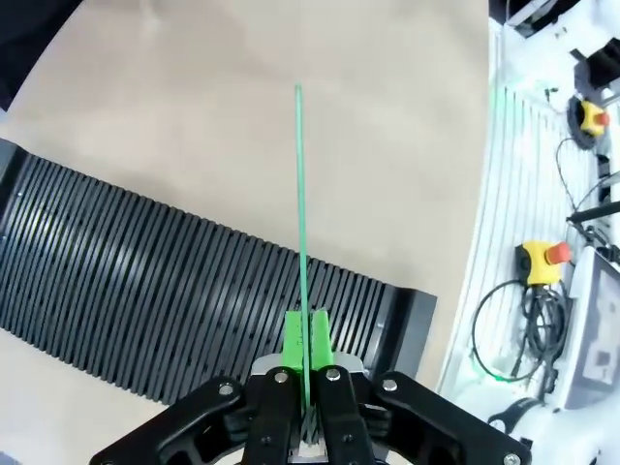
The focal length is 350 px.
the surface at (466, 213) to the surface at (62, 278) depth separation: 5 inches.
sensor-to-surface at (135, 154) distance: 13 inches.
lens-to-surface at (470, 150) distance: 17 inches.
the surface at (378, 285) distance from lens: 14 inches.
